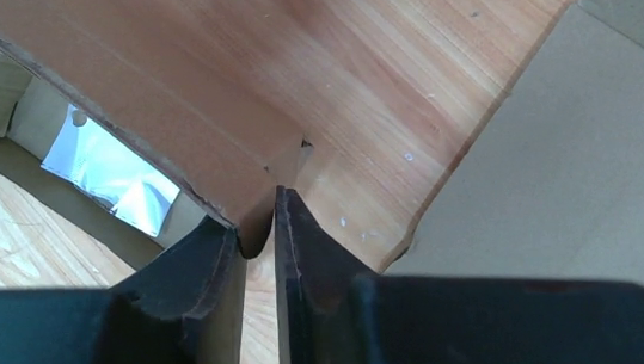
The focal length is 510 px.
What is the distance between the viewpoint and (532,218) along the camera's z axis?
22.5 centimetres

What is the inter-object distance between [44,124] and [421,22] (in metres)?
0.179

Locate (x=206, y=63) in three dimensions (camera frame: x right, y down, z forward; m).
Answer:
(-0.052, -0.052, 0.219)

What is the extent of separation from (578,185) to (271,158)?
146mm

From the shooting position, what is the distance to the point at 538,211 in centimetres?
22.4

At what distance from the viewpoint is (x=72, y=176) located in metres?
0.230

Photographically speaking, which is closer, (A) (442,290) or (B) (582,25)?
(A) (442,290)

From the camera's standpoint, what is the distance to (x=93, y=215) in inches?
8.95

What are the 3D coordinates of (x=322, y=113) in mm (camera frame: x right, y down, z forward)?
(-1, -30, 224)

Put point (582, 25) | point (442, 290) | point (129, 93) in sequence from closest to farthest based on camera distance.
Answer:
point (442, 290)
point (129, 93)
point (582, 25)

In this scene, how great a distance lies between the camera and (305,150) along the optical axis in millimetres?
225

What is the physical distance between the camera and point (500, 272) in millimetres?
230

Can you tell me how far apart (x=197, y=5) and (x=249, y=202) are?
0.459 ft

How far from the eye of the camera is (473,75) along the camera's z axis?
0.219 meters

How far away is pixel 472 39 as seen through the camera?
21.7 cm

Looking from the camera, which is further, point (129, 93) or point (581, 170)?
point (581, 170)

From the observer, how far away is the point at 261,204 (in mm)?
116

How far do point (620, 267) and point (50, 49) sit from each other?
22.7 cm

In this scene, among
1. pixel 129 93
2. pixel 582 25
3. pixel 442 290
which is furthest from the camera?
pixel 582 25

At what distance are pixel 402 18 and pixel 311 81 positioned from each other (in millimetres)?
46

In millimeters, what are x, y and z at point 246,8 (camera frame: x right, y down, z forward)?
(-33, -76, 218)

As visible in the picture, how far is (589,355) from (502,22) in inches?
8.05
